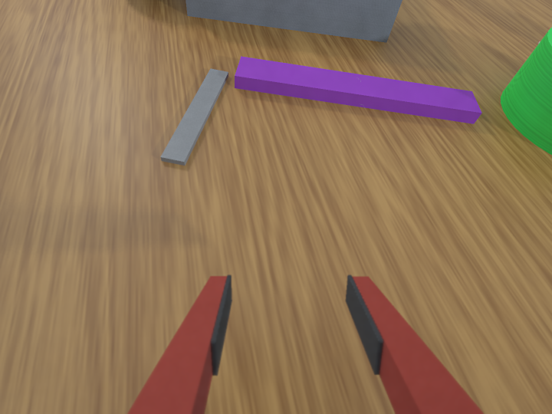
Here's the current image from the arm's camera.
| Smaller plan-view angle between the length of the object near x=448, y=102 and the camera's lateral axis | 6 degrees |
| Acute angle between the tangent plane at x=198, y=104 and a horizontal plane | 0 degrees |
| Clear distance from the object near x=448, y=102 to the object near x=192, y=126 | 0.007 meters |
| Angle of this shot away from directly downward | 37 degrees |
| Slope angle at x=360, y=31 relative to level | 90 degrees |
